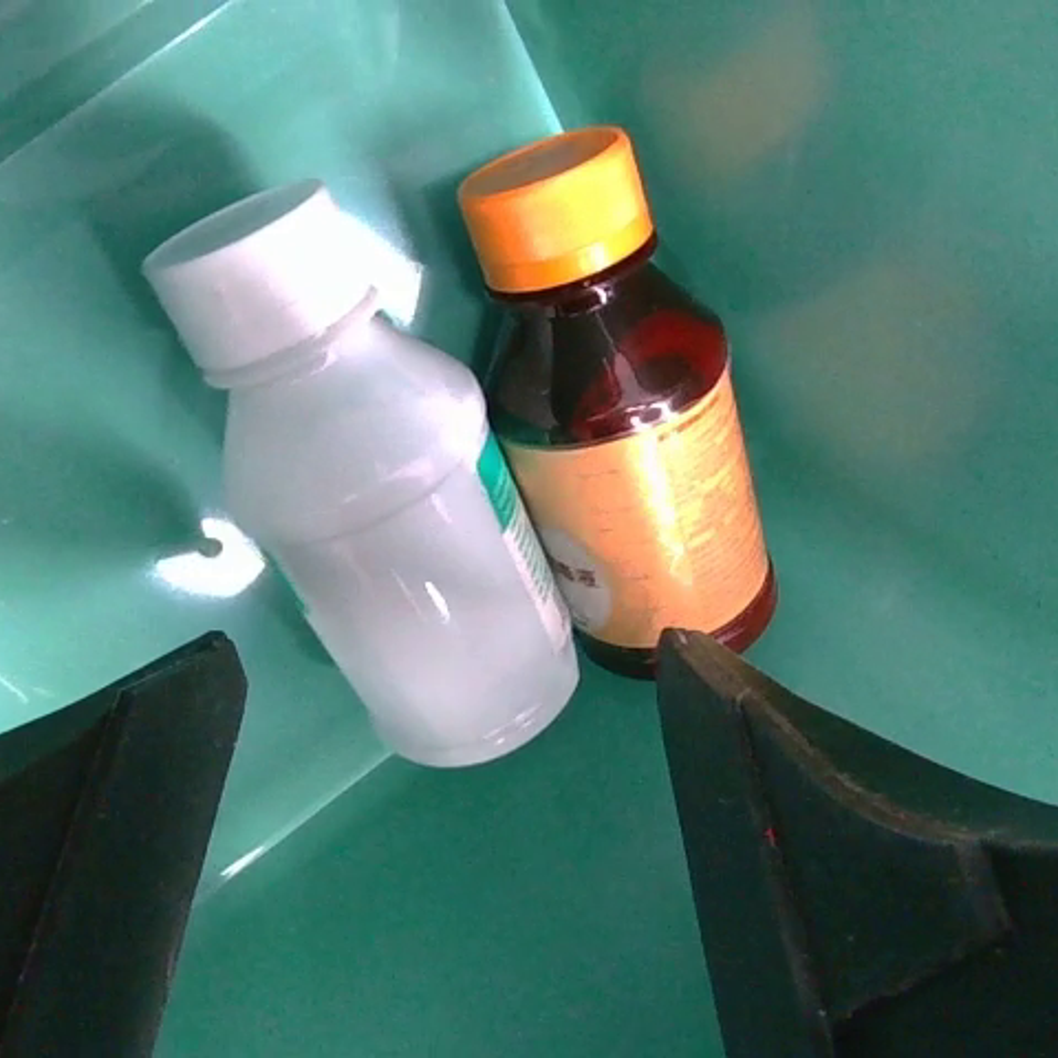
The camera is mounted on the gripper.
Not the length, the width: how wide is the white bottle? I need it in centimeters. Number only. 4.2
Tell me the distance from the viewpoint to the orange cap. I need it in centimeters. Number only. 12.7
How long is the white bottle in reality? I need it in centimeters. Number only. 10.2
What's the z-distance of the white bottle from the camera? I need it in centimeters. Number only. 13.5
